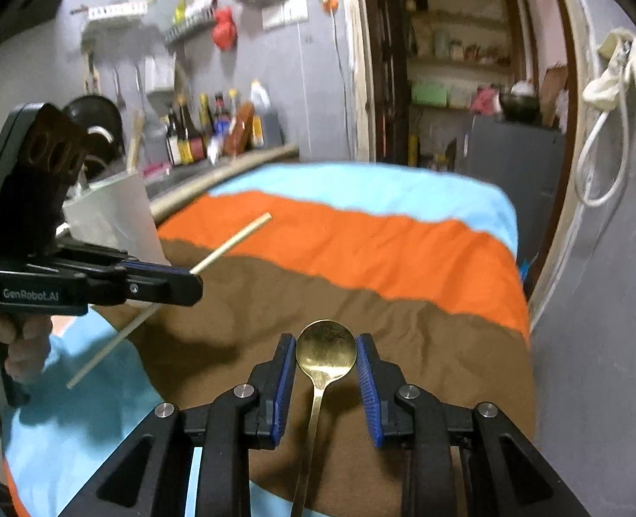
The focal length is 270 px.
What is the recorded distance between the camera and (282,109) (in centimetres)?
81.7

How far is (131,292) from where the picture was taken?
0.114 metres

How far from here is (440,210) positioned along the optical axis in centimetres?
32.5

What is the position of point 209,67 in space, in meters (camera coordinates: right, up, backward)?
(-0.445, 0.792, -0.818)

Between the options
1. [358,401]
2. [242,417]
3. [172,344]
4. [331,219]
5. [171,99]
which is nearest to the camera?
[242,417]

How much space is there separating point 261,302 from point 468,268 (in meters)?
0.196

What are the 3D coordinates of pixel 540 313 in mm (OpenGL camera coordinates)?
(854, -199, -735)

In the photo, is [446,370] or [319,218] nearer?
[446,370]

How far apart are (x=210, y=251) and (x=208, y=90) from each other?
97.3cm

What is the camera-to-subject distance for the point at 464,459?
5.6 cm

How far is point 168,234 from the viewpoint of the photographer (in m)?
0.368

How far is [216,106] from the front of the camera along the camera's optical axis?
33.53 inches

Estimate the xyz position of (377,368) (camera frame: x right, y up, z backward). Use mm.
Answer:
(23, -42, -93)

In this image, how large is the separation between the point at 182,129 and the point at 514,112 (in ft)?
4.580

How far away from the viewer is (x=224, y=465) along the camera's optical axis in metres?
0.047

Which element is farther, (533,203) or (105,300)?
(533,203)

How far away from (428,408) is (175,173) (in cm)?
100.0

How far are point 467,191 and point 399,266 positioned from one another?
219mm

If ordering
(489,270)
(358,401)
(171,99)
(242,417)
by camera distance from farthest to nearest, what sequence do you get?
(171,99) → (489,270) → (358,401) → (242,417)

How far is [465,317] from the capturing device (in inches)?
7.12

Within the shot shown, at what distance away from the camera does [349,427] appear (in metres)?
0.123

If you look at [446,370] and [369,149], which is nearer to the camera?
[446,370]

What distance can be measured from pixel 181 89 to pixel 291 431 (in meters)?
1.249
